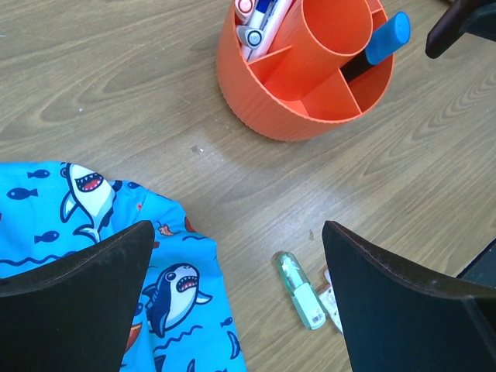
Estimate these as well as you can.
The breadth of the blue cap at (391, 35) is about 2 centimeters.
